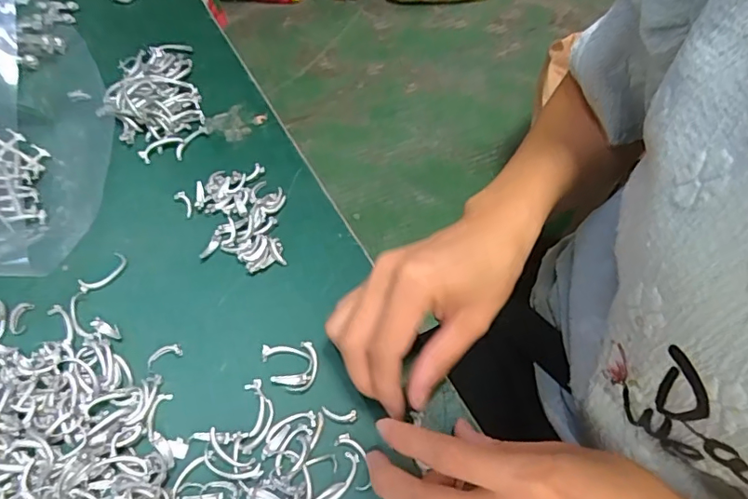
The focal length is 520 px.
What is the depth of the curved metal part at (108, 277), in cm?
31.8
